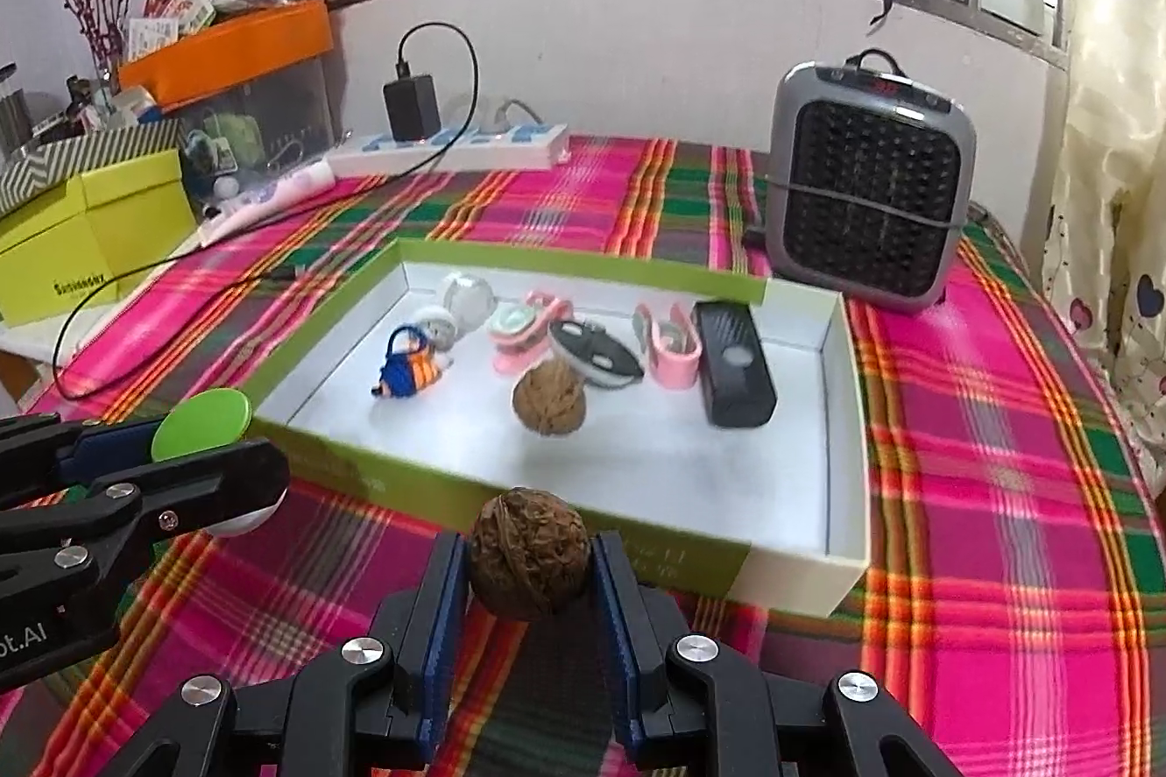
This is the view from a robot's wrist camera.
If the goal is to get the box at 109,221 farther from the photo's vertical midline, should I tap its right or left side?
right

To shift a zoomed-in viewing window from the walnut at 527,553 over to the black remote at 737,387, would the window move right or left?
right

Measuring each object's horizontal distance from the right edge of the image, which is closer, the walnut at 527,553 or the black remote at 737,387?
the black remote

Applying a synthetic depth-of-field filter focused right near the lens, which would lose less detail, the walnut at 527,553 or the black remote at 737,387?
the walnut

